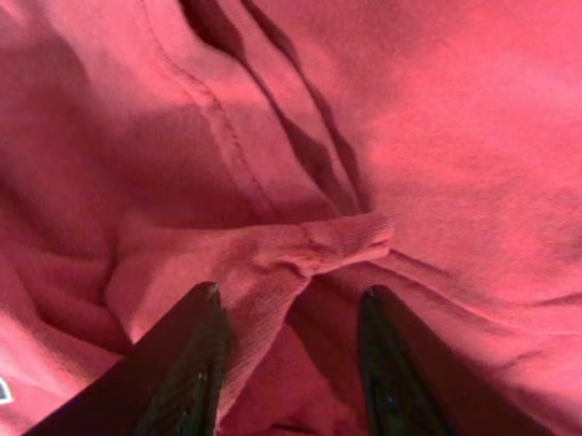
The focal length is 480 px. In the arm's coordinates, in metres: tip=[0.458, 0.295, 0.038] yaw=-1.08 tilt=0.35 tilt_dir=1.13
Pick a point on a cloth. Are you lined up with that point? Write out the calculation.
Cloth: at (308, 249)
Where the gripper would land: (319, 275)
Error right in the picture ≈ 0.000 m
Error up in the picture ≈ 0.013 m
Picture right, in the arm's axes = (cos(yaw), sin(yaw)) = (cos(-1.08), sin(-1.08)) = (0.471, -0.882)
Picture up, in the arm's axes = (-sin(yaw), cos(yaw)) = (0.882, 0.471)
Move = error right * picture right + error up * picture up = 0.000 * (0.471, -0.882) + 0.013 * (0.882, 0.471) = (0.011, 0.006) m
Goal = tip + move = (0.458, 0.295) + (0.011, 0.006) = (0.469, 0.301) m
Length of the move = sqrt(0.011^2 + 0.006^2) = 0.013 m
Lined up (within 0.02 m)? 0.013 < 0.02, so yes
